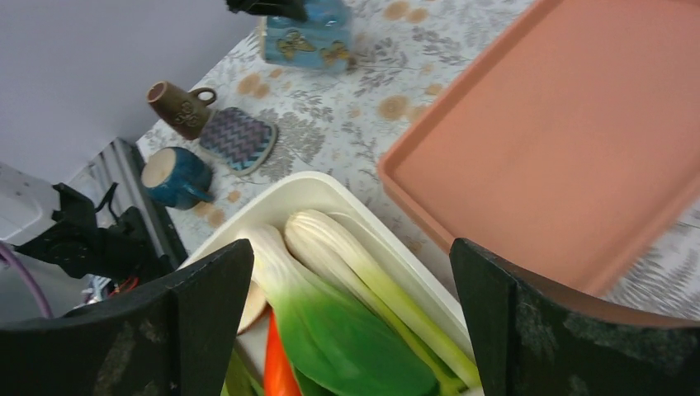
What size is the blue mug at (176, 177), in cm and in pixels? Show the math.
Physical size ≈ 8.8 cm
Edge pixels: (174, 146), (178, 208)
Size in the image = √((178 − 174)² + (208 − 146)²) = 62 px
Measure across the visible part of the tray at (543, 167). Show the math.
Physical size ≈ 23.8 cm
Edge pixels: (490, 47), (672, 221)
Size in the image = √((672 − 490)² + (221 − 47)²) = 252 px
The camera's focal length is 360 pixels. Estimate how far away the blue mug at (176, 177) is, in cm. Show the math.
Distance = focal length × physical size / size in the image = 360 × 8.8 / 62 = 51.1 cm
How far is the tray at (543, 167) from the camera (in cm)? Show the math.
Distance = focal length × physical size / size in the image = 360 × 23.8 / 252 = 34.0 cm
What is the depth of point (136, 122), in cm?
70.4
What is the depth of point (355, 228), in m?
0.357
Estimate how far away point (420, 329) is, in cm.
30.5
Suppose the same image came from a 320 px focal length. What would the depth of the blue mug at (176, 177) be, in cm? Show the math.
Distance = focal length × physical size / size in the image = 320 × 8.8 / 62 = 45.4 cm
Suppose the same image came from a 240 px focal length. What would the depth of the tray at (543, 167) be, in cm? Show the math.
Distance = focal length × physical size / size in the image = 240 × 23.8 / 252 = 22.7 cm
